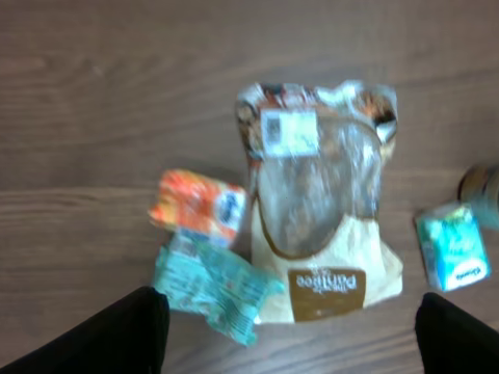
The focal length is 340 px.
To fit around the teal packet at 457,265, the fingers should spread 0.056 metres.
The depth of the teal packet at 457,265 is 0.322 metres.
